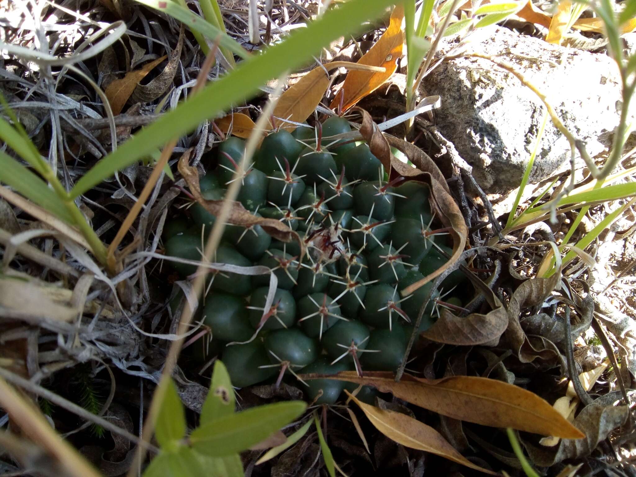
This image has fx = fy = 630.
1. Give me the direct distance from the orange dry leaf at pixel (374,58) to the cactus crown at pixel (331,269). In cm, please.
~8.6 centimeters
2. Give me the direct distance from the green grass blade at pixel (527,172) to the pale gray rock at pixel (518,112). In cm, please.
~2.8 centimeters
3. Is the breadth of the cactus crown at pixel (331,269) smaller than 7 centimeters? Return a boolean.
false
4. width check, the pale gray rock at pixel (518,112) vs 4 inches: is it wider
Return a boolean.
false
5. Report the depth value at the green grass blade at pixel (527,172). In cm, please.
It's roughly 21.2 centimeters from the lens.
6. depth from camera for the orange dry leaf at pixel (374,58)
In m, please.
Somewhere near 0.232 meters.
